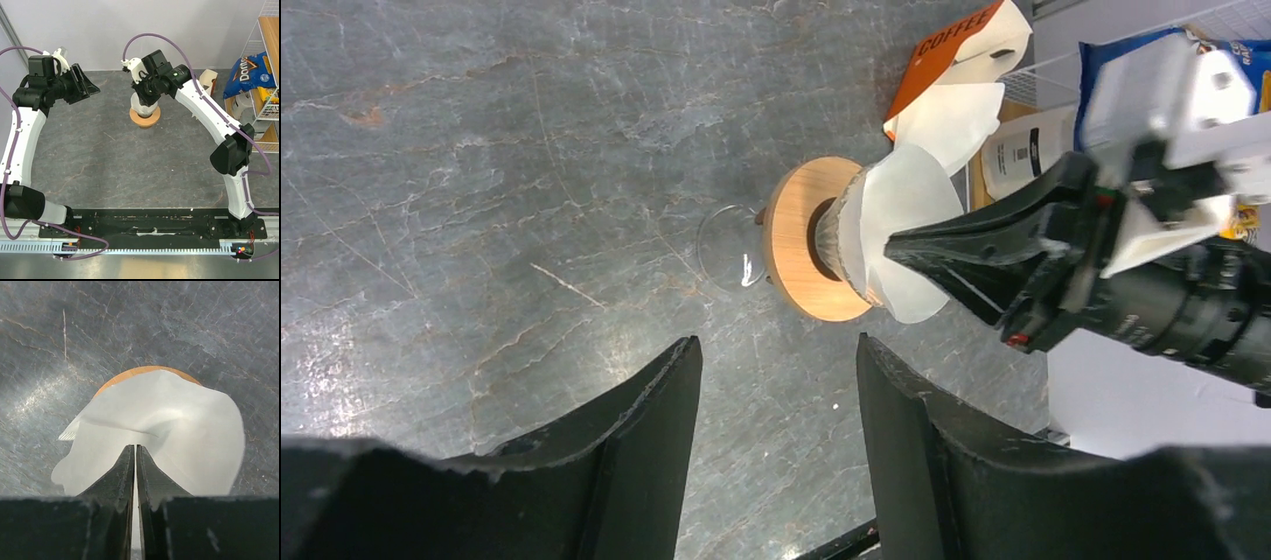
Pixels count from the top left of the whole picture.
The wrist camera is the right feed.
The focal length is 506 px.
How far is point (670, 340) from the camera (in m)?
0.449
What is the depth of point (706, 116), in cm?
46.6
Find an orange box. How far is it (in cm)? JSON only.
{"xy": [958, 46], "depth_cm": 53.5}
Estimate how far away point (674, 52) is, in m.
0.446
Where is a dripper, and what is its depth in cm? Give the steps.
Position in the image: (794, 251)
Endpoints: (808, 161), (818, 321)
Span in the image = sqrt((818 - 808)^2 + (321 - 161)^2) = 160 px
True span ≈ 11.2 cm
Depth = focal length * true span / span in the image = 506 * 11.2 / 160 = 35.4 cm
